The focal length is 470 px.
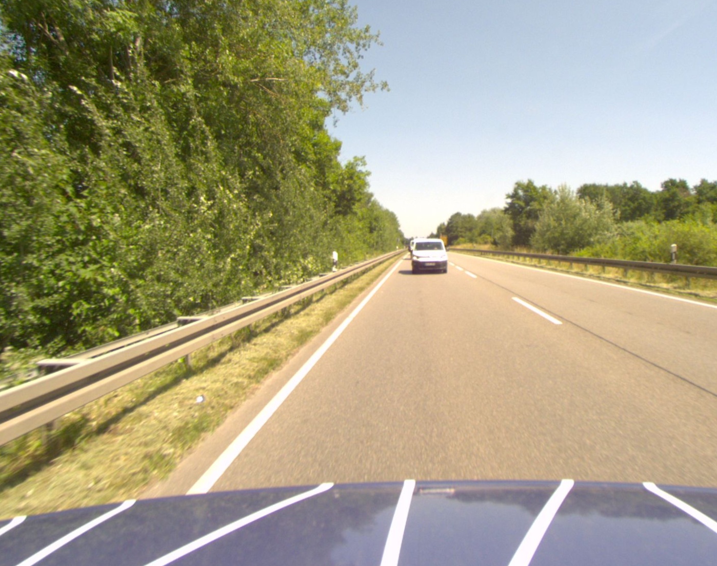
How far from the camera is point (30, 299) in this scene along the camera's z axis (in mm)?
6743

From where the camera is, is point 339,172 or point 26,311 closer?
point 26,311

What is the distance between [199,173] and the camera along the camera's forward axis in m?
11.5

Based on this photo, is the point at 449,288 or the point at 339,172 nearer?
the point at 449,288

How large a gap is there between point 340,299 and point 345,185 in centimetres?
1684

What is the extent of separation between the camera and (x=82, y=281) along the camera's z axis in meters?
6.77

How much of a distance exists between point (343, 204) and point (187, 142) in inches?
817

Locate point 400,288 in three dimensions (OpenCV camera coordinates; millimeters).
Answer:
(1642, 182, 16965)

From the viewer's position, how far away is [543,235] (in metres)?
41.3

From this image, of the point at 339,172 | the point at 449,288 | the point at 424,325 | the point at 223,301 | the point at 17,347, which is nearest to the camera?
the point at 17,347

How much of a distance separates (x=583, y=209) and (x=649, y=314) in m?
32.9

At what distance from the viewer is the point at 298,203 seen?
63.7 feet

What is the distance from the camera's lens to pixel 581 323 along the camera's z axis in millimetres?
8746

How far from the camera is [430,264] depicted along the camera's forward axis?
2439 cm

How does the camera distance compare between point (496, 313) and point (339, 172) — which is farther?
point (339, 172)

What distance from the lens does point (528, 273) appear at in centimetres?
2210

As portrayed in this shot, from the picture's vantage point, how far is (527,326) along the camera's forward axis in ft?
28.6

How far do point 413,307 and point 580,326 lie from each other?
4.49 m

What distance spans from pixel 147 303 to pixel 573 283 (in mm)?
14439

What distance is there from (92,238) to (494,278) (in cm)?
1620

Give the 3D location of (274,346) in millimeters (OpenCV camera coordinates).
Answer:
(-1250, 972, 7615)

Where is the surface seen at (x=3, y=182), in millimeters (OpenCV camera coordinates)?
(-4081, -1196, 5912)

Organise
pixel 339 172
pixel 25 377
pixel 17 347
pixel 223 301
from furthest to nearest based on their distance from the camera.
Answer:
pixel 339 172 → pixel 223 301 → pixel 17 347 → pixel 25 377
